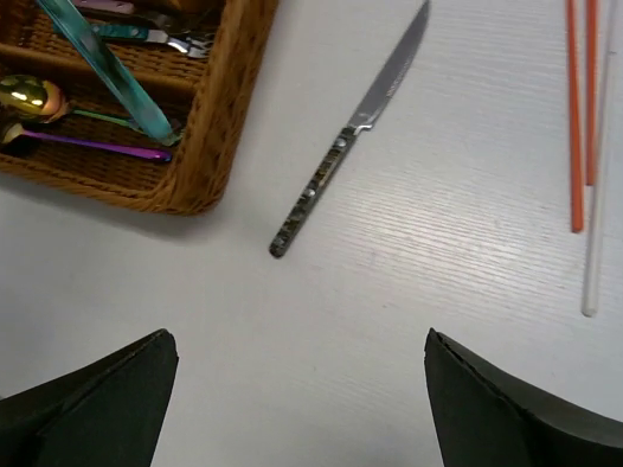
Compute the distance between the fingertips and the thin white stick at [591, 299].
About 24.8 cm
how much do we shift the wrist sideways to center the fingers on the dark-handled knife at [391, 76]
Right by 6.1 cm
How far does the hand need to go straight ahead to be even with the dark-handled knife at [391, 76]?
About 28.0 cm
